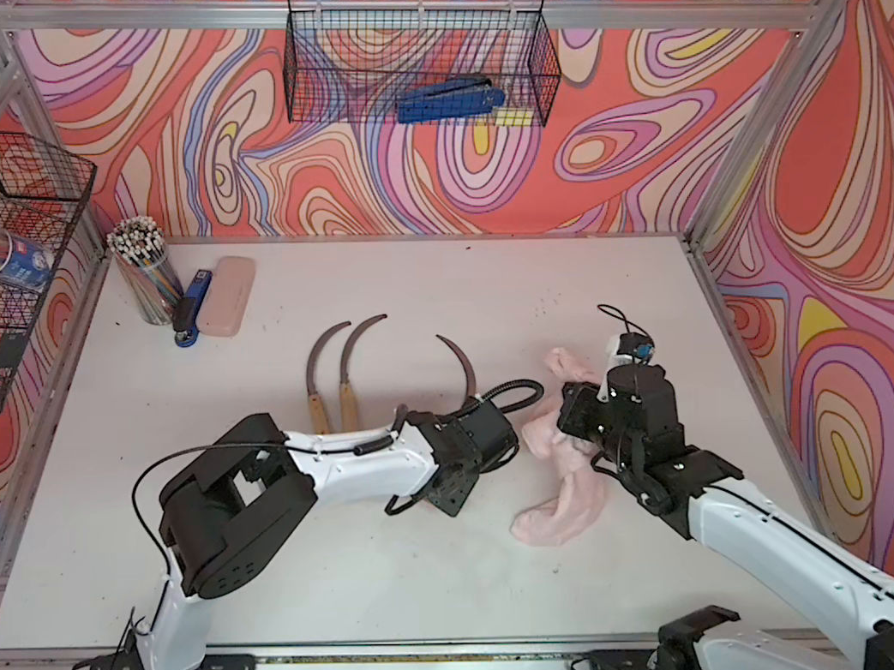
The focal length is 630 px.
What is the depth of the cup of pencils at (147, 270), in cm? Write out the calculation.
Endpoints: (128, 217), (166, 323)
Actual span ≈ 19.5 cm
Span in pixels = √((166 − 128)² + (323 − 217)²) = 113 px
Distance = focal length × actual span ÷ span in pixels = 630 × 19.5 ÷ 113 = 108.7 cm
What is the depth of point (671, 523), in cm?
62.1
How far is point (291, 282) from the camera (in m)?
1.159
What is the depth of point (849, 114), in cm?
85.5
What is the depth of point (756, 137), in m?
1.070
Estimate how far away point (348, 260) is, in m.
1.194
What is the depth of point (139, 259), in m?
0.974
